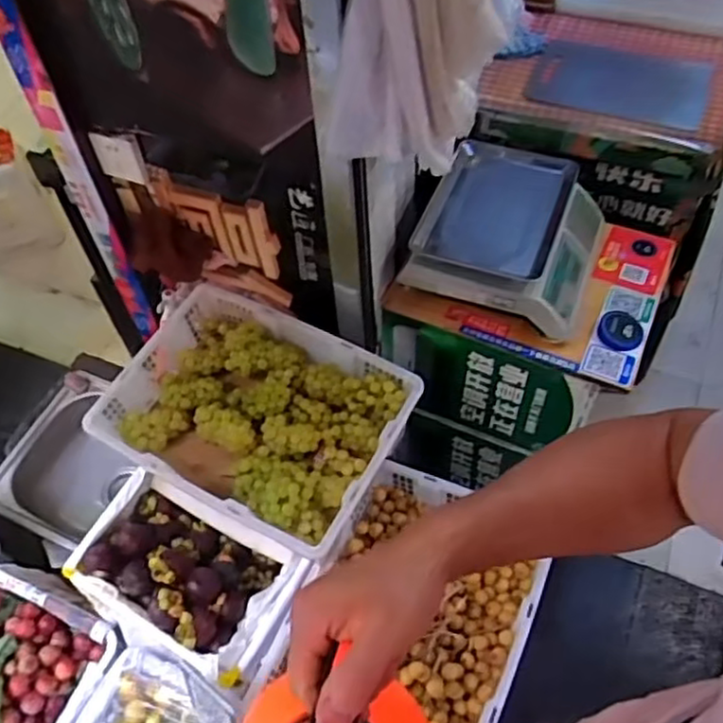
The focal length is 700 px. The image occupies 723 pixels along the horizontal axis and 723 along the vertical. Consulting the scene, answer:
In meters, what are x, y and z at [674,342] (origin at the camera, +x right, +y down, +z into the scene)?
(0.952, -0.059, 2.137)

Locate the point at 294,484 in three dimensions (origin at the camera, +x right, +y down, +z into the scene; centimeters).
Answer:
(-10.5, 19.3, 110.4)

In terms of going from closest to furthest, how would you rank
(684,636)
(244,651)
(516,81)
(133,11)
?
1. (133,11)
2. (244,651)
3. (516,81)
4. (684,636)

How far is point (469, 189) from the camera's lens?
4.372ft

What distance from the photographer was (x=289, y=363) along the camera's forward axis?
50.34 inches

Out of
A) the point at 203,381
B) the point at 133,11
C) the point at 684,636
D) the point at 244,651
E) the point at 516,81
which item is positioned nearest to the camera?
the point at 133,11

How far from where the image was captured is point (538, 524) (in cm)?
47.1

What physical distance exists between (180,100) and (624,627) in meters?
1.386

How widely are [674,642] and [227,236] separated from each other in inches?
50.45

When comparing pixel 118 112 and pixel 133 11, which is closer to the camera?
pixel 133 11

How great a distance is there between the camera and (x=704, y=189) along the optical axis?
1.389 m

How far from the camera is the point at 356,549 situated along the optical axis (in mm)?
1255

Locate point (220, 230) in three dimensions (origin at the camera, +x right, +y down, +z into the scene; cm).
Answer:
(-25.8, -23.9, 128.1)

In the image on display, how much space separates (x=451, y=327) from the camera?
4.276 ft

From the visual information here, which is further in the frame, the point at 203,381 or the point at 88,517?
the point at 88,517

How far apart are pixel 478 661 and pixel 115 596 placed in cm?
61.9

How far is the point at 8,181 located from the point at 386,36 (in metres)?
2.149

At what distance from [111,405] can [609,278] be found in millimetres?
964

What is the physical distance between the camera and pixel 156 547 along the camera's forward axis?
1.240 metres

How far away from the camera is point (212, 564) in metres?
1.235

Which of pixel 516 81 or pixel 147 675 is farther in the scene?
pixel 516 81

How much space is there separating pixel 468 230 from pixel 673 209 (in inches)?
19.07

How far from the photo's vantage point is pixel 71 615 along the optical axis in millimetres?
1248
